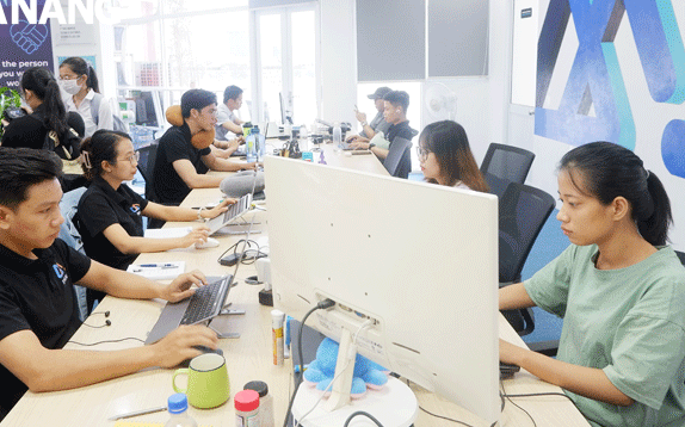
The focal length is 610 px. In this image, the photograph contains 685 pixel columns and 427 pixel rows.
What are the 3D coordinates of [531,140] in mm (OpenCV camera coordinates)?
(2074, -805, 6732)

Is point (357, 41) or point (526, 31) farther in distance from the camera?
point (357, 41)

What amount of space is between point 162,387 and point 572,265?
1.12m

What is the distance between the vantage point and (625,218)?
1.47 meters

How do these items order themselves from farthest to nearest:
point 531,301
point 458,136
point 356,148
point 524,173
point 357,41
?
point 357,41, point 356,148, point 524,173, point 458,136, point 531,301

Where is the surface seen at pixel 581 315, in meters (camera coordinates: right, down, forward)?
(0.60, 0.26, 1.54)

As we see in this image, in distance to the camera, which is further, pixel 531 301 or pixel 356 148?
pixel 356 148

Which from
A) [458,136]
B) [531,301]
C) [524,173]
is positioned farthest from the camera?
[524,173]

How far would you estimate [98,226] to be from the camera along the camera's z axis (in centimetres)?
246

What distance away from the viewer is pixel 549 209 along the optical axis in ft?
7.30

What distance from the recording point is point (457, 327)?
922 millimetres

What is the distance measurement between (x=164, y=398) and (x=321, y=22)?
24.6 ft

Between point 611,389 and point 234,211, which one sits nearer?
point 611,389

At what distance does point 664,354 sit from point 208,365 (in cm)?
96

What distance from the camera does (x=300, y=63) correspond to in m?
8.86

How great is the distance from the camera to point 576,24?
5388 mm

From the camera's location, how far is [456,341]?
932 millimetres

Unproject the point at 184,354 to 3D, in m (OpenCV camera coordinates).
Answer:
(-0.39, 0.35, 1.50)

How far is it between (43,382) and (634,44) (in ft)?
14.6

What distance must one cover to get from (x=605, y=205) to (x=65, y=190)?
272cm

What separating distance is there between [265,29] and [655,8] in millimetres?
5905

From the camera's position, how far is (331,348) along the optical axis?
1.19 m

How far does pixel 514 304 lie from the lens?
1.83 meters
